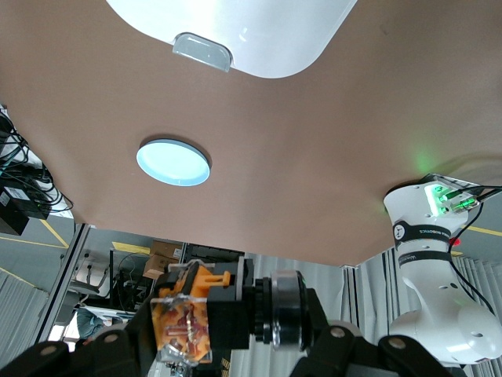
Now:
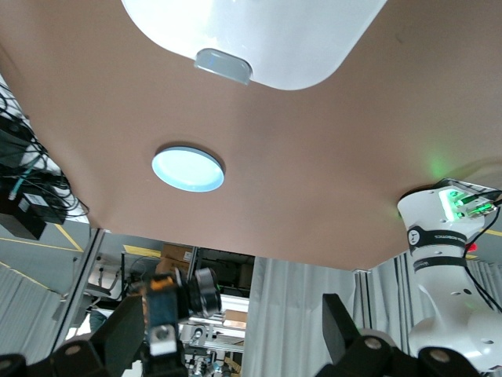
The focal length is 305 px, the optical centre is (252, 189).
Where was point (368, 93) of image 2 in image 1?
[353, 85]
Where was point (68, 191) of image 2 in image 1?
[51, 184]
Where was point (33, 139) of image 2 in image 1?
[12, 130]
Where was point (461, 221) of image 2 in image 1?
[445, 215]
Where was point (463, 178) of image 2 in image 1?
[447, 173]
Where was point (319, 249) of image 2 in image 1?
[307, 245]
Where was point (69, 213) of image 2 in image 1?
[52, 207]
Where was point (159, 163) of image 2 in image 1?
[144, 156]
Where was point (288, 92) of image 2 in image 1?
[273, 83]
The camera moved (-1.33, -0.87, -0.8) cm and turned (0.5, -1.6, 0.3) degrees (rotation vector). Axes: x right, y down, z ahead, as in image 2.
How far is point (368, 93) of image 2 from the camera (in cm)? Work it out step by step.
Same point in image 1: (353, 85)
Lens distortion: small
Without the rotation = (353, 85) rotated by (-0.5, 1.6, -0.3) degrees = (362, 86)
Shift in y = 86 - 93 = -7 px, too small to triangulate
Estimated depth ≈ 53.8 cm
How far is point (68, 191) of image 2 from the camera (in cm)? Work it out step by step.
Same point in image 1: (51, 184)
Lens distortion: small
Without the rotation = (51, 184) rotated by (-0.5, 1.6, -0.3) degrees = (63, 188)
Shift in x = 63 - 68 = -5 px, too small to triangulate
Estimated depth ≈ 95.8 cm
